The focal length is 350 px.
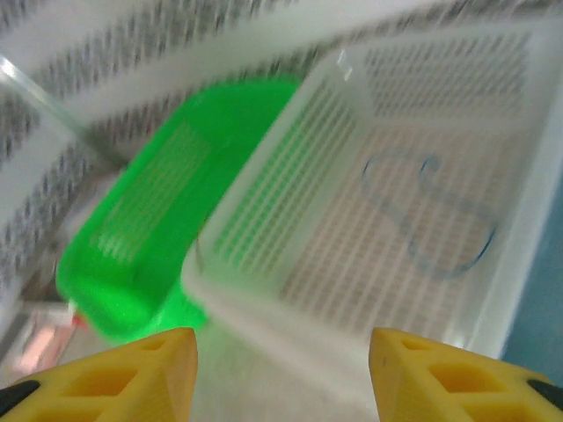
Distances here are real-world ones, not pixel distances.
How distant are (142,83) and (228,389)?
0.516 metres

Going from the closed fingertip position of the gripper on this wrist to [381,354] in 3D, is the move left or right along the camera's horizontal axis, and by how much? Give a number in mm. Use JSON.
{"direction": "right", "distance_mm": 24}

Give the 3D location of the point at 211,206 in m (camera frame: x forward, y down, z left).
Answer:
(0.532, -0.013, 0.108)

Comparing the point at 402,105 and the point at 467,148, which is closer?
the point at 467,148

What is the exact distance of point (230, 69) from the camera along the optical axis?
529mm

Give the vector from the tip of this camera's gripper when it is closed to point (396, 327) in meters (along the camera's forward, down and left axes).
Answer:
(0.211, 0.064, -0.101)

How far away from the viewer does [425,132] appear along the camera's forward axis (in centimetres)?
40.9

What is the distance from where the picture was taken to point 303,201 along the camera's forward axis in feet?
1.357

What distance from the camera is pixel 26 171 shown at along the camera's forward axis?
2.240 feet

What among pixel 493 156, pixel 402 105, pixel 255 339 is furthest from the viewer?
pixel 402 105

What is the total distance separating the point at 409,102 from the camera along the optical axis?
0.416 m

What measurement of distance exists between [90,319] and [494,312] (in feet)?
1.245

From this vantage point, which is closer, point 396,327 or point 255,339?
point 255,339

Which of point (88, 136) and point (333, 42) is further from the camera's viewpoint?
point (88, 136)

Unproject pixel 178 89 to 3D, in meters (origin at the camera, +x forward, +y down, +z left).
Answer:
(0.592, -0.216, 0.178)

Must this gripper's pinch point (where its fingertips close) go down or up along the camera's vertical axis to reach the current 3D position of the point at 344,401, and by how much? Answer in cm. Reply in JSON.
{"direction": "down", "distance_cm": 12.6}

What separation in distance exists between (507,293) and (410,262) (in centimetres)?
14.0

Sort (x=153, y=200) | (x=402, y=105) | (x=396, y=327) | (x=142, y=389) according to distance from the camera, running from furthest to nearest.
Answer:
(x=153, y=200), (x=402, y=105), (x=396, y=327), (x=142, y=389)

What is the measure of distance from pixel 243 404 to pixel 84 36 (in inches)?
23.11

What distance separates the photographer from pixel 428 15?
38.9 cm

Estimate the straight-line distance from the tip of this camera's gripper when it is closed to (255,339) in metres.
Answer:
0.172

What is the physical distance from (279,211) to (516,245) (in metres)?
0.239

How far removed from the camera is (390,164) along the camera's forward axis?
408mm

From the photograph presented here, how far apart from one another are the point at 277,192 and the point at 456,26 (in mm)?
243

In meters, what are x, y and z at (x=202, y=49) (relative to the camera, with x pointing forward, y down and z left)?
(0.511, -0.245, 0.117)

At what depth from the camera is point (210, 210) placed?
0.528 m

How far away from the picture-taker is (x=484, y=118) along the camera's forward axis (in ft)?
1.218
